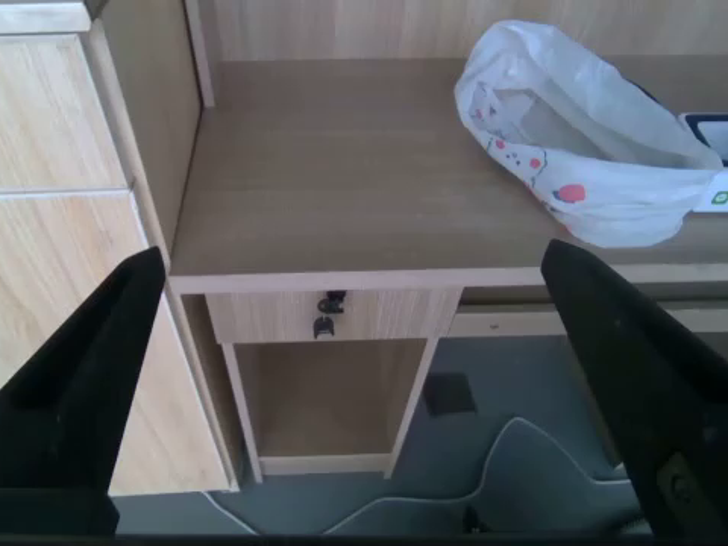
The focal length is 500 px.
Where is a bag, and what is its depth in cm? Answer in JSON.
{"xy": [616, 167], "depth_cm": 49.5}
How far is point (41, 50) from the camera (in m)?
0.334
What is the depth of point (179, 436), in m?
0.790
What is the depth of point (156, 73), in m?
0.481
